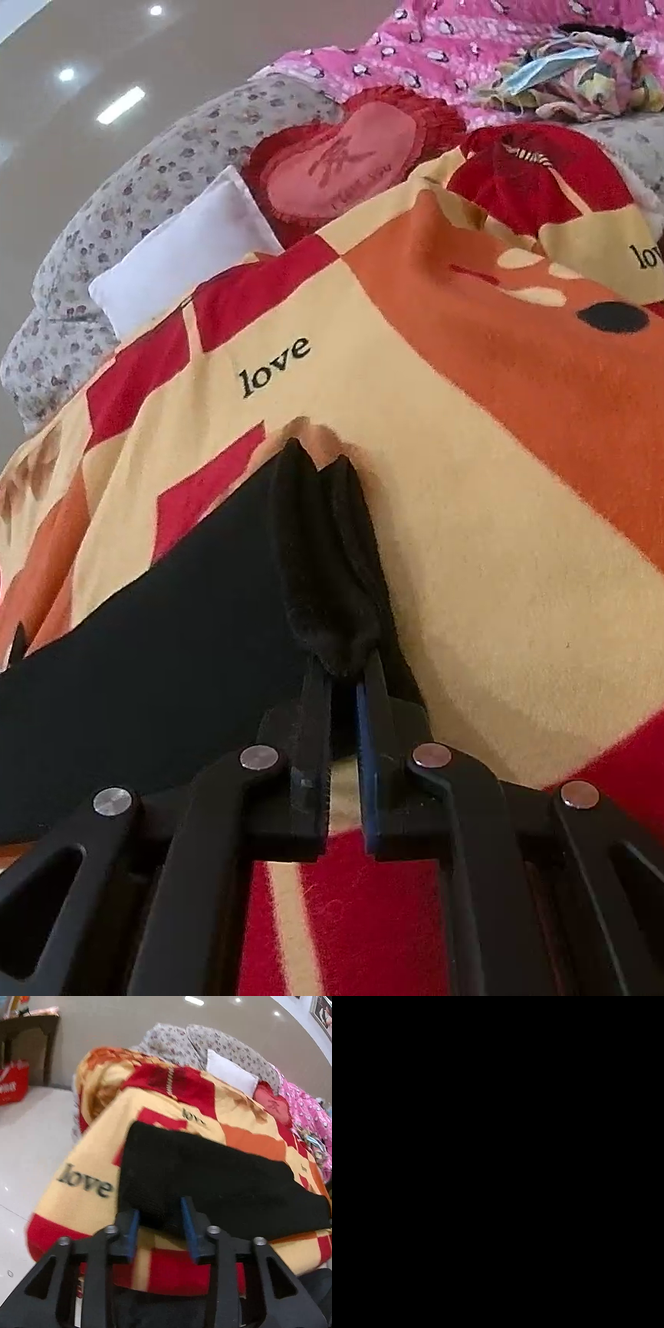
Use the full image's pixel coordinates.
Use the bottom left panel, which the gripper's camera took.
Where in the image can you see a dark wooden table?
(9, 1034)

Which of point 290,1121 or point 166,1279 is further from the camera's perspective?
point 290,1121

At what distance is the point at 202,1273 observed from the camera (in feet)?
0.366

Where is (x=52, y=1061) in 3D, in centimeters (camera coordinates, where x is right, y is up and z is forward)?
(-115.6, 104.3, 105.1)

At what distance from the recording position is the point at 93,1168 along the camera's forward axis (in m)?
0.150

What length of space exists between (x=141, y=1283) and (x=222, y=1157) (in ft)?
0.563

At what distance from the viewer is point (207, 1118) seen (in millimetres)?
340

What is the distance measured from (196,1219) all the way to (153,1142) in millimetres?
107

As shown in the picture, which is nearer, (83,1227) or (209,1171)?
(83,1227)

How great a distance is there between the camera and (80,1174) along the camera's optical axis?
5.47 inches

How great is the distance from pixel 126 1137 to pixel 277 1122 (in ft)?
1.704

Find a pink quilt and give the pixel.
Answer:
(315, 1118)

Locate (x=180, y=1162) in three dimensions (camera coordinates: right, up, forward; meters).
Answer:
(0.017, -0.001, 0.175)

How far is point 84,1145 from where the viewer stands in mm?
166

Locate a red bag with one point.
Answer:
(11, 1083)

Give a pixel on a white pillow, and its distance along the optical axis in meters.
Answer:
[231, 1070], 0.825 meters

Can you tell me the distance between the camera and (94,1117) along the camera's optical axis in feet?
1.465

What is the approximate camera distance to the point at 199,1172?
0.577ft

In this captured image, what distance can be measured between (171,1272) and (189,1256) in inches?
0.90

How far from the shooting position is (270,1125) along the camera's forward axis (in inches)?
16.30

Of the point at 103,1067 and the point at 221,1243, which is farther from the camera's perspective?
the point at 103,1067
